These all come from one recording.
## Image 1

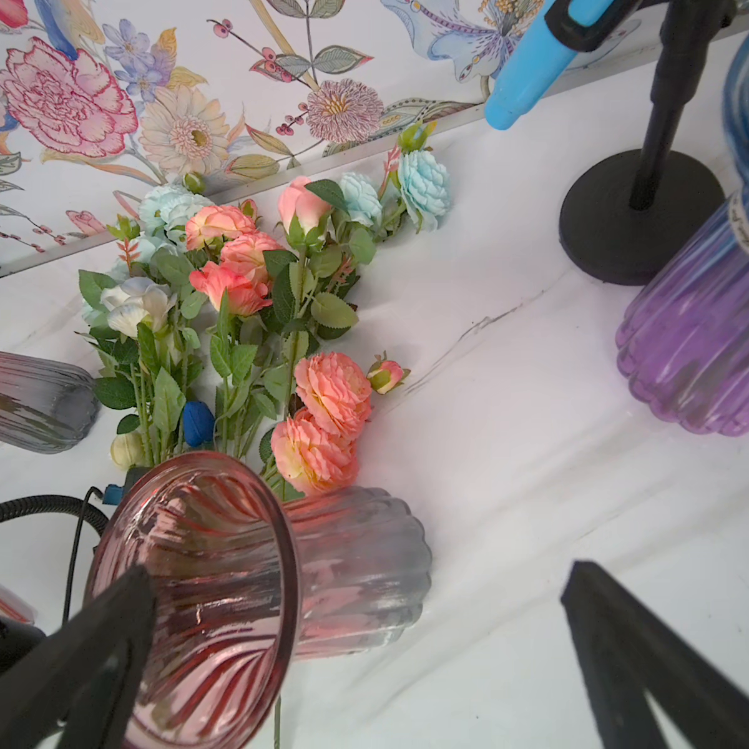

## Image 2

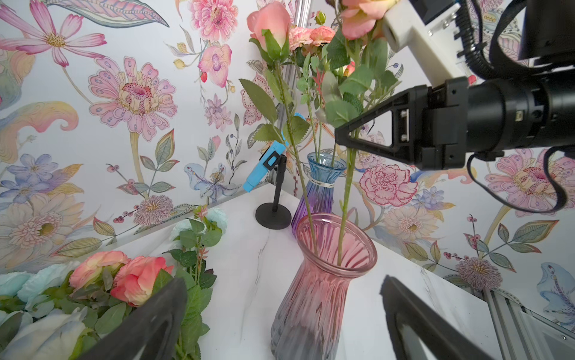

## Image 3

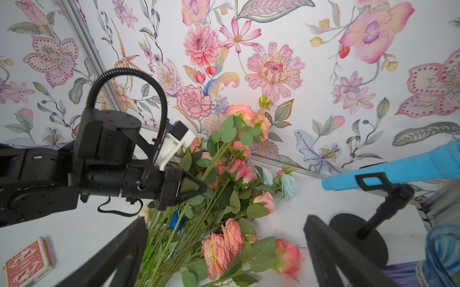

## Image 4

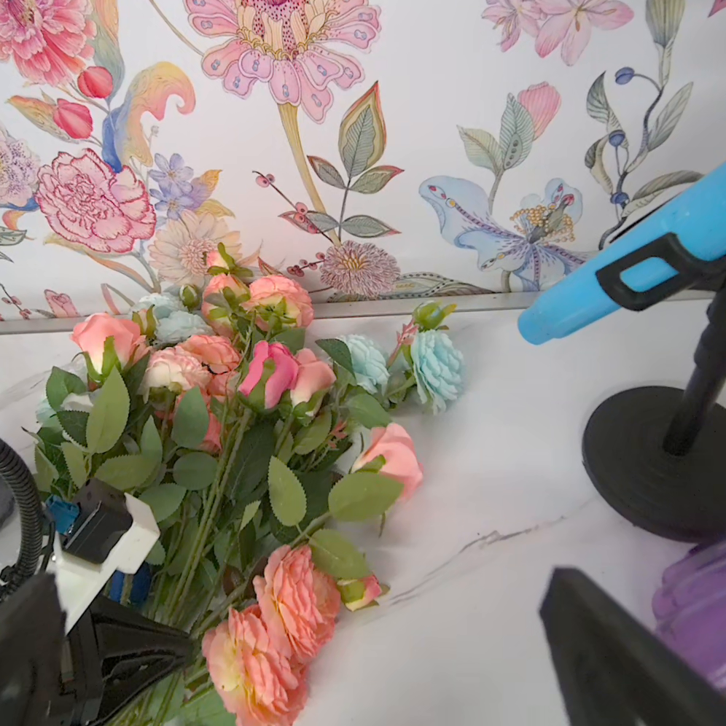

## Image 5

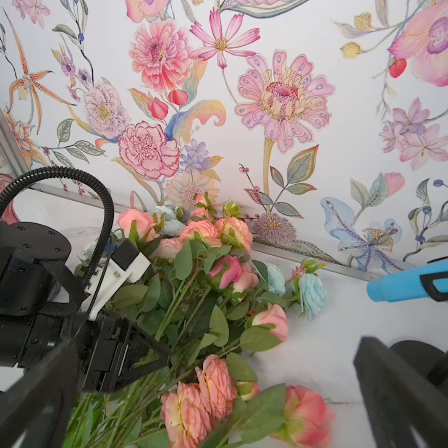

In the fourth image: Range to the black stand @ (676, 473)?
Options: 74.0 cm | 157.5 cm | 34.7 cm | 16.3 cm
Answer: 34.7 cm
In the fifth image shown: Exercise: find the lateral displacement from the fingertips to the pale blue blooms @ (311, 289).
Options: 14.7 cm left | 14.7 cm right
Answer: 14.7 cm right
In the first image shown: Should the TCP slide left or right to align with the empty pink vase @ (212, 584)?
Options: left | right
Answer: left
